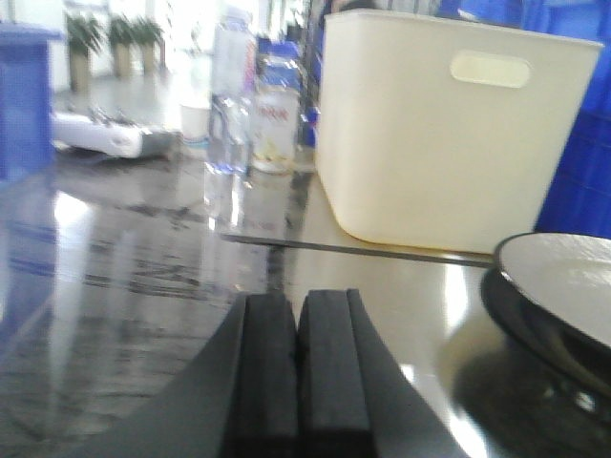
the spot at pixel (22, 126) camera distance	21.0in.
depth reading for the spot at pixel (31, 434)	9.1in.
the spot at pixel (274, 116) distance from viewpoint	26.8in.
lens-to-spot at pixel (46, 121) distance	23.1in.
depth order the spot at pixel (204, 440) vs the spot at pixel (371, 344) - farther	The spot at pixel (371, 344).
